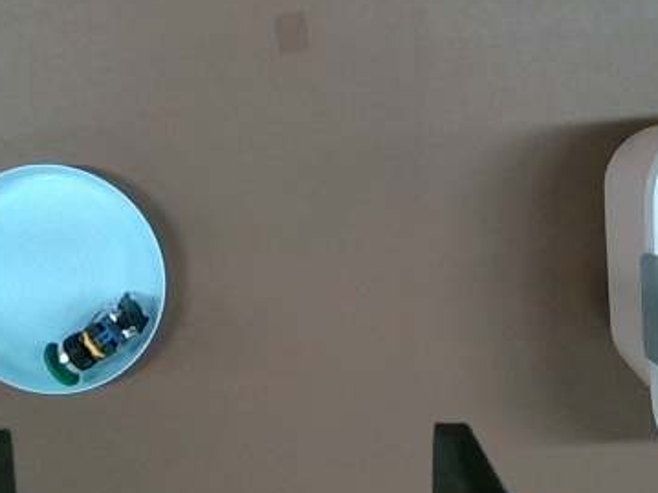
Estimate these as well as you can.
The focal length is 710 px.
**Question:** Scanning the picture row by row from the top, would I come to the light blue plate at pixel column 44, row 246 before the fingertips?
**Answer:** Yes.

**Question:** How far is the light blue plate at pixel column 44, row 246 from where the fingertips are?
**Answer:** Approx. 0.44 meters.

